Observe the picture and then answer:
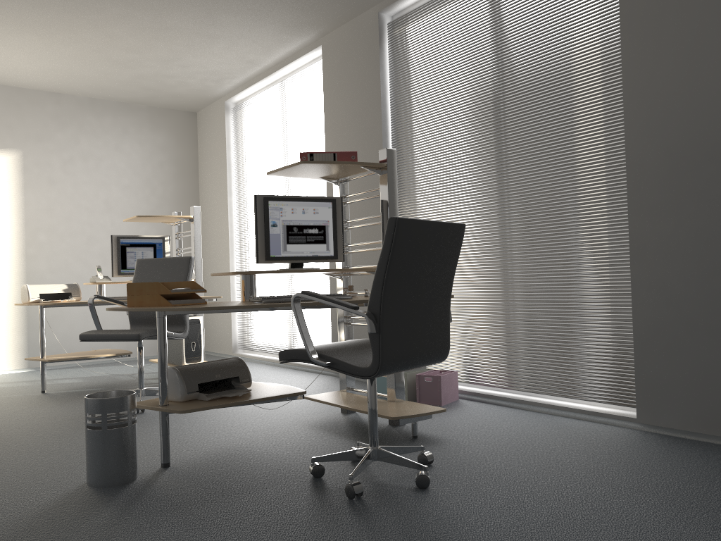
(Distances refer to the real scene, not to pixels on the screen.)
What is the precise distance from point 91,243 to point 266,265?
208cm

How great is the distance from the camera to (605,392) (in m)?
3.48

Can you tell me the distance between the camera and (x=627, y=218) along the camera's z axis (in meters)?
3.37

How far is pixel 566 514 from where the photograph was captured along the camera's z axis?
2.13 m

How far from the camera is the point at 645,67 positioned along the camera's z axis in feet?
10.5

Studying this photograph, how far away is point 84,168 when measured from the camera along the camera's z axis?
696 centimetres

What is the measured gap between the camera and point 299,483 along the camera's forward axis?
2.55m

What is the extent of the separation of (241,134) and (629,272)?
15.9 ft

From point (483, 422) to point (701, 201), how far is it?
1605 millimetres

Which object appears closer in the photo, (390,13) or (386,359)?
(386,359)

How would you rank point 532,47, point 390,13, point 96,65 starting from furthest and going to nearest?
point 96,65
point 390,13
point 532,47

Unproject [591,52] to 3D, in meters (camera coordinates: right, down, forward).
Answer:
(1.30, -1.23, 3.52)

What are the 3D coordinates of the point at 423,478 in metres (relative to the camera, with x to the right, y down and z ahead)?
(0.25, 0.81, 2.43)

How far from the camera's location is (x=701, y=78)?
298 cm

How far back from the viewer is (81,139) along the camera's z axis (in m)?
6.95

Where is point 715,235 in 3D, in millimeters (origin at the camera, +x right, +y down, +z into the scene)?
(1672, -164, 2939)

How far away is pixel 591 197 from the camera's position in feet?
11.6

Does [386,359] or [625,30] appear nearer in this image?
[386,359]

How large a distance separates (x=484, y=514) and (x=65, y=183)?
244 inches

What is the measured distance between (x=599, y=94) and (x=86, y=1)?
3753 mm

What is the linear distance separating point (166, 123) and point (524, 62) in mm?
4994

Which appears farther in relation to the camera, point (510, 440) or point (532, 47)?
point (532, 47)

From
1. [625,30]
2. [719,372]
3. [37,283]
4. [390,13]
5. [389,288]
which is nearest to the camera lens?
[389,288]
